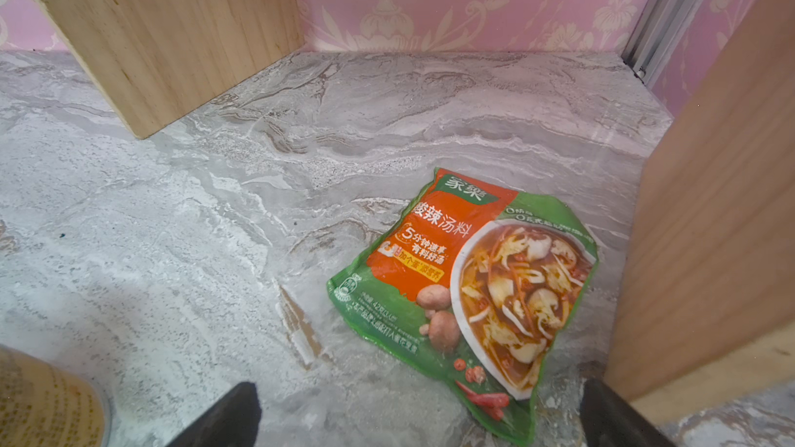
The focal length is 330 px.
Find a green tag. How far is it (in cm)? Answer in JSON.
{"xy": [451, 184], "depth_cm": 23.2}
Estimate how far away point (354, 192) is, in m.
0.25
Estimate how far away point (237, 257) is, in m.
0.21
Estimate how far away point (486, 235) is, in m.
0.20
